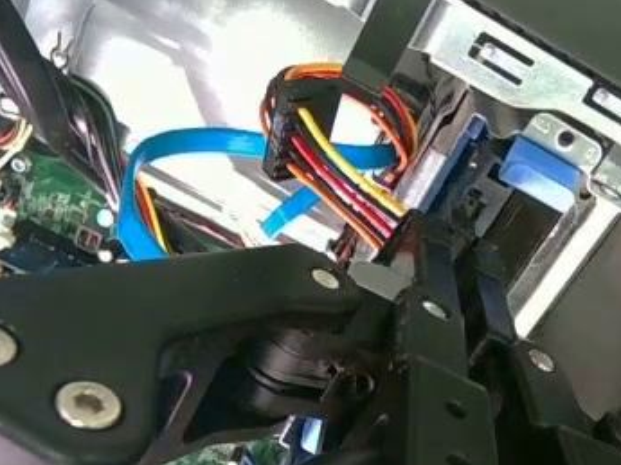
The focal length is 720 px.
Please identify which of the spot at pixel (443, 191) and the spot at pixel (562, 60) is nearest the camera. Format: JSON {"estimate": "spot at pixel (562, 60)"}
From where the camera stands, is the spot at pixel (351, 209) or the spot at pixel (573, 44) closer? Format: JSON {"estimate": "spot at pixel (573, 44)"}
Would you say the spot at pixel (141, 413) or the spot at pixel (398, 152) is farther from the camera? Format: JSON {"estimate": "spot at pixel (398, 152)"}
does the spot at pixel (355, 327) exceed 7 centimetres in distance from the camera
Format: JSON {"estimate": true}
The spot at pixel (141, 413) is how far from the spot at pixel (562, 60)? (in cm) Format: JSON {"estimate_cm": 10.2}
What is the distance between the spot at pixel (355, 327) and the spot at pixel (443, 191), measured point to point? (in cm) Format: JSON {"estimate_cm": 6.4}
